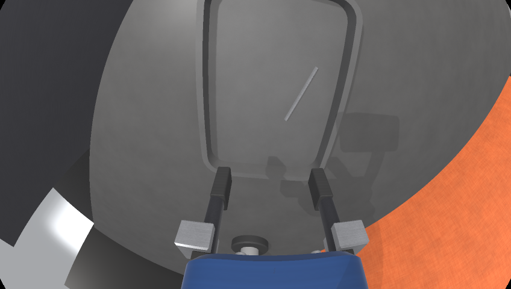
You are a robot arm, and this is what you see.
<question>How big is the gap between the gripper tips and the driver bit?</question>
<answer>Roughly 4.0 in.</answer>
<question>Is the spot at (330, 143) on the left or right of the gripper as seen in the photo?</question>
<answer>Pretty sure it's right.</answer>
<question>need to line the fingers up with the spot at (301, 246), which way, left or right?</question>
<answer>Looks like right.</answer>
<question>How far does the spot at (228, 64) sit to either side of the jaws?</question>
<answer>Roughly 1.7 in left for the spot at (228, 64).</answer>
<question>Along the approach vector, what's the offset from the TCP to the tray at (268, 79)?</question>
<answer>3.5 in or so.</answer>
